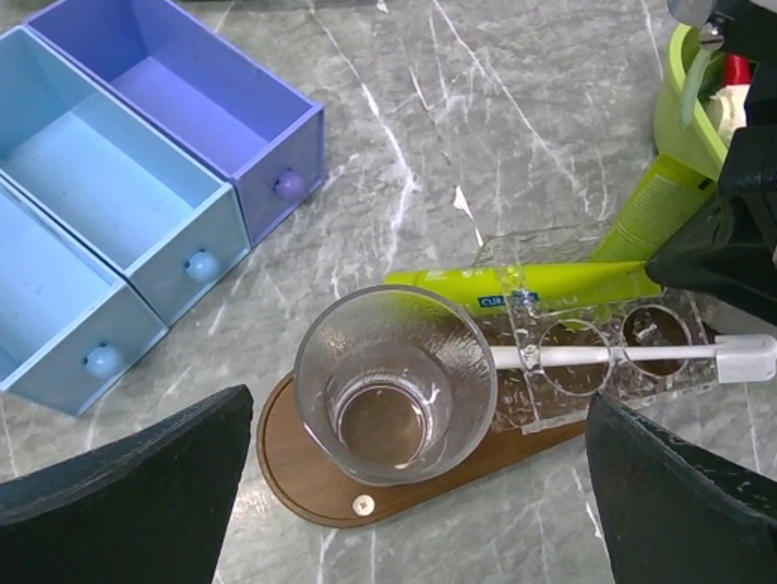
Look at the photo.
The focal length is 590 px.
### How far laterally do the gripper fingers have to travel to be aligned with the compartment box at <144, 204> in cm? A rough figure will do.
I'd say 19cm left.

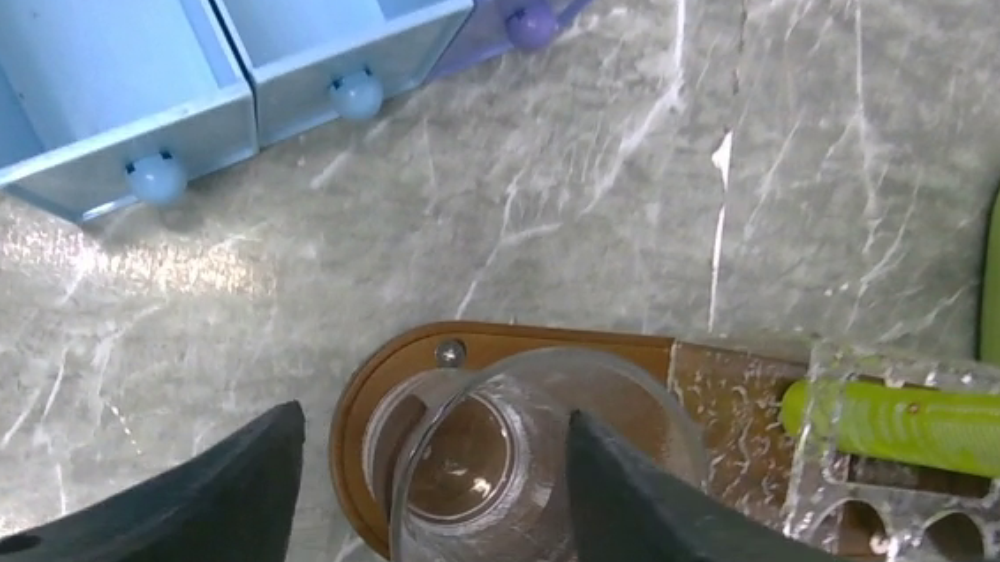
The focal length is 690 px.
### How far laterally do the gripper fingers have to travel to be aligned with the compartment box at <341, 6> in cm? A rough figure will do.
I'd say 5cm left.

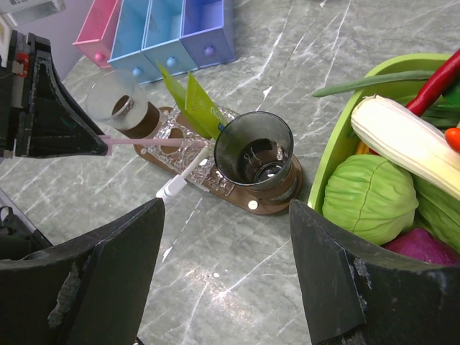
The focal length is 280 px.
### How far laterally do the gripper fingers have to travel to be aligned with the green basket at <341, 146> in cm? A rough figure will do.
I'd say 13cm right.

